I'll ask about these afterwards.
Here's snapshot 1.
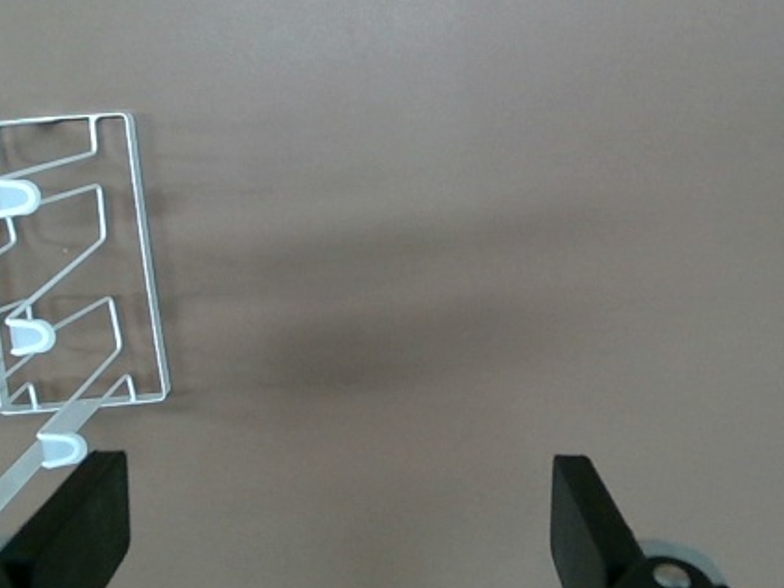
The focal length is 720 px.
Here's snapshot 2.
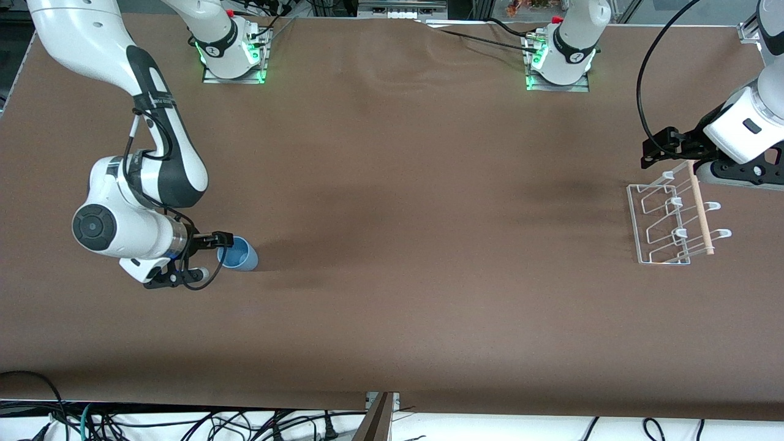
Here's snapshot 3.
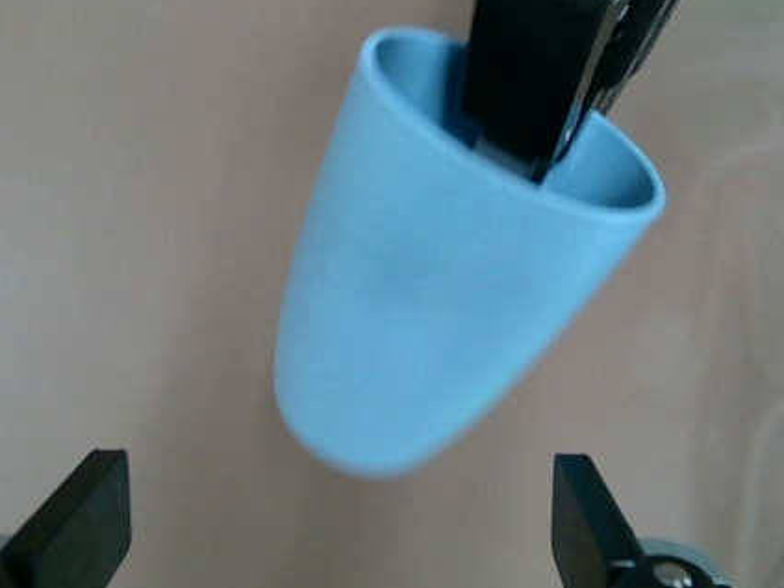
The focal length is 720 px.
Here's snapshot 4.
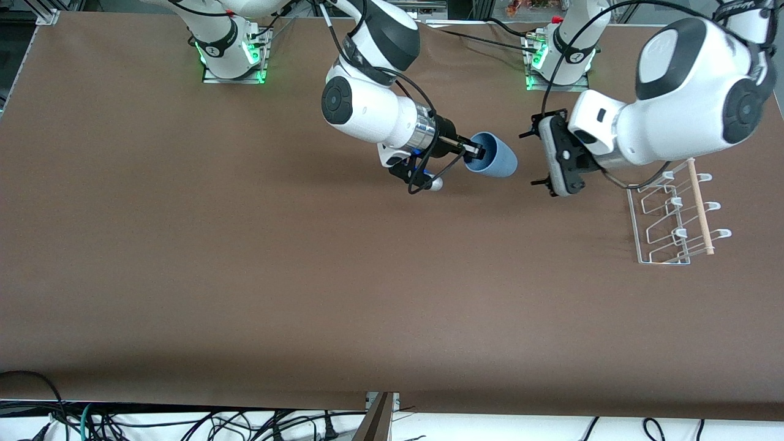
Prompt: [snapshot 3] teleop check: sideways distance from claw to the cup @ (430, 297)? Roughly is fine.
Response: Right 24 mm.

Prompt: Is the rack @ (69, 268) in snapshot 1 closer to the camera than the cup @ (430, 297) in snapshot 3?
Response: No.

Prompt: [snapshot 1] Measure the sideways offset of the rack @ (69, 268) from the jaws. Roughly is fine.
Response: Left 234 mm.

